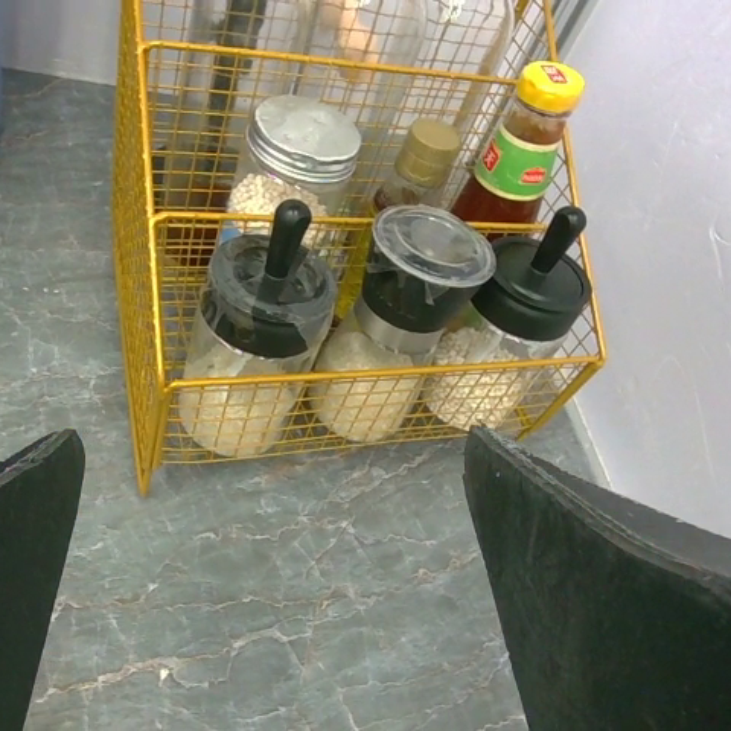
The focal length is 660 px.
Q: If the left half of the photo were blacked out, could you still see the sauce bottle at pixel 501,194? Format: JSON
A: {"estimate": "yes"}
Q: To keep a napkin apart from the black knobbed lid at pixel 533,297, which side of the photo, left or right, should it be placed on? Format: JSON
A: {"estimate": "left"}
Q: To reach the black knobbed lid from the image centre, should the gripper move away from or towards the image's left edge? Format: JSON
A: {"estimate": "away from"}
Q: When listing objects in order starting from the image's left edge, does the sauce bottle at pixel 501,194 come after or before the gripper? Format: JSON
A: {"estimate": "after"}
